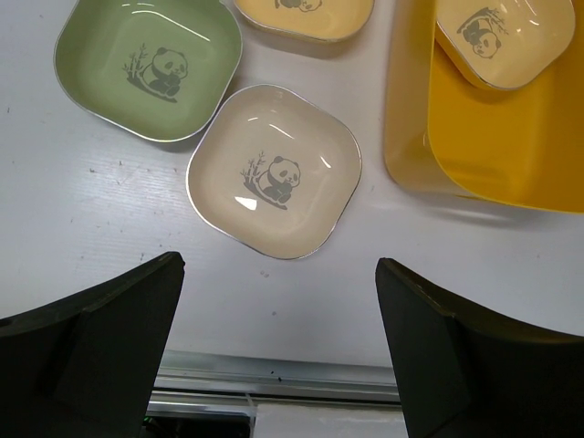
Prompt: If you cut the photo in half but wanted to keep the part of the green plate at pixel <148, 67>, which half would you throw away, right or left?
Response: Right.

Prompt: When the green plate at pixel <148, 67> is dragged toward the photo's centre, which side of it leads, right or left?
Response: Right.

